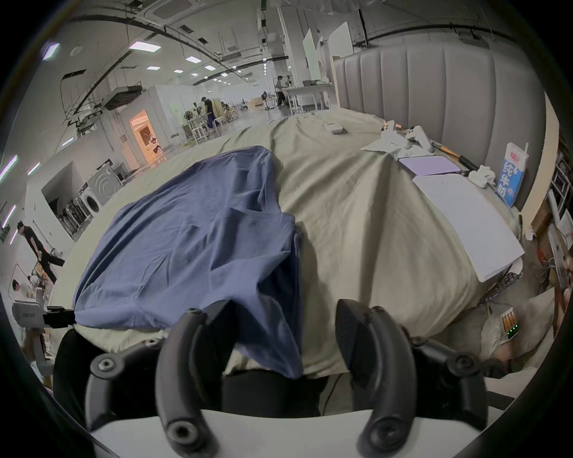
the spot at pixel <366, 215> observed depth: 185 millimetres
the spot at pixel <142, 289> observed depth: 177 millimetres
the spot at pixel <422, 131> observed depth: 328 millimetres
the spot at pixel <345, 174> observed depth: 286 millimetres
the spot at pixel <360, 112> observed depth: 676 millimetres
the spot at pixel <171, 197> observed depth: 388 millimetres
